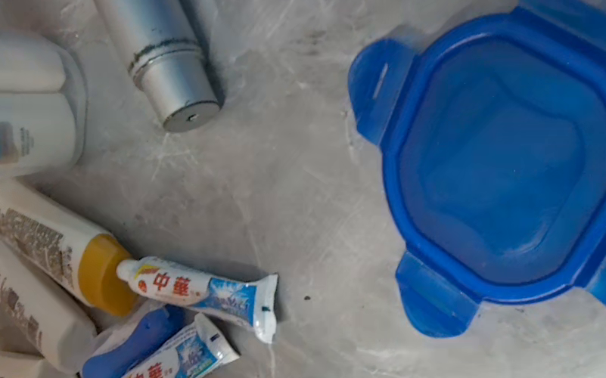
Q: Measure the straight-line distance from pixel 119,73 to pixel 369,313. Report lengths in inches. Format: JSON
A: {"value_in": 7.0}
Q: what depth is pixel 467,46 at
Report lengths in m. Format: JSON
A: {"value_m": 0.160}
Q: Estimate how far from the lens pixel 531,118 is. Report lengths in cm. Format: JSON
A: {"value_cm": 14.8}
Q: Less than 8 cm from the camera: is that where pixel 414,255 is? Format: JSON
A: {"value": false}
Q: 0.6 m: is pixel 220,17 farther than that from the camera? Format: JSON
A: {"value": false}
